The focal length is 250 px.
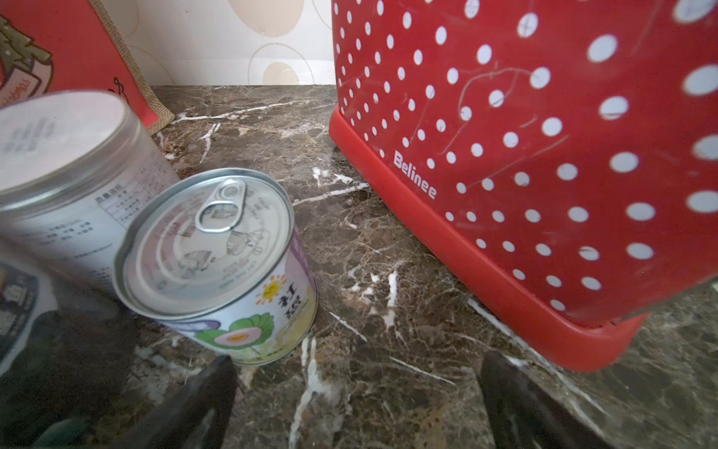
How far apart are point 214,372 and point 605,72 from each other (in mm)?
150

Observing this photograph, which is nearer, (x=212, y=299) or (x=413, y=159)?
(x=212, y=299)

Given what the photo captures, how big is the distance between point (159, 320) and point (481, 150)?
0.150 meters

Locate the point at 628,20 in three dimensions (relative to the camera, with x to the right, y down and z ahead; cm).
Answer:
(7.3, -5.1, 6.7)

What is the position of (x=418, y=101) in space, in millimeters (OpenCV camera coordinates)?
(34, -63, 140)

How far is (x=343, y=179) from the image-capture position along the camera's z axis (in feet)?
0.816

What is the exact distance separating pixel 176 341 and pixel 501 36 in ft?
0.753

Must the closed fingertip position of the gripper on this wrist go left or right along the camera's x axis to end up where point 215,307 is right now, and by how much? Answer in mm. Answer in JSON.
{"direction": "left", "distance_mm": 53}

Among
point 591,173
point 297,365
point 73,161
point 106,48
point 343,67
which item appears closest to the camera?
point 591,173

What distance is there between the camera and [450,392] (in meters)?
0.144

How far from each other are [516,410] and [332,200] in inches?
7.34

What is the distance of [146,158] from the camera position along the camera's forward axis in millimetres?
145

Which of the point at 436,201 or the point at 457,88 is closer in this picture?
the point at 457,88

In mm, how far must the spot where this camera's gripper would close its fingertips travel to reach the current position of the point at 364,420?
67

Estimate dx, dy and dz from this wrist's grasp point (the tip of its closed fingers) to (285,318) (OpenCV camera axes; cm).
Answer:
(-3.8, -0.4, 3.6)

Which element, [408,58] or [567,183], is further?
[408,58]

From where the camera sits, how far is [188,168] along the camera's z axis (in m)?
0.260

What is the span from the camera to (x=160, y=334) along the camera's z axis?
6.53 inches

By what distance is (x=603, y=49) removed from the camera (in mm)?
73

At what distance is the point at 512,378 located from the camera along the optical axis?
0.253 feet

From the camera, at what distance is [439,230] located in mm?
165

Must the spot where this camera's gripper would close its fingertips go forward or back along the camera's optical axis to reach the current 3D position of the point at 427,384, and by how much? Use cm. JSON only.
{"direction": "forward", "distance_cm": 5.2}

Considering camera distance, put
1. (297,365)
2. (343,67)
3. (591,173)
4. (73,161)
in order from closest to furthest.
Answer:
(591,173) < (73,161) < (297,365) < (343,67)

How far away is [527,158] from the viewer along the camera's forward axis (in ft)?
0.339

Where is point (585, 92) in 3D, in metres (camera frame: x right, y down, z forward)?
(0.073, -0.039, 0.080)

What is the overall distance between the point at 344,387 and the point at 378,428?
0.026 meters

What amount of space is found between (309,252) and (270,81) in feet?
1.066
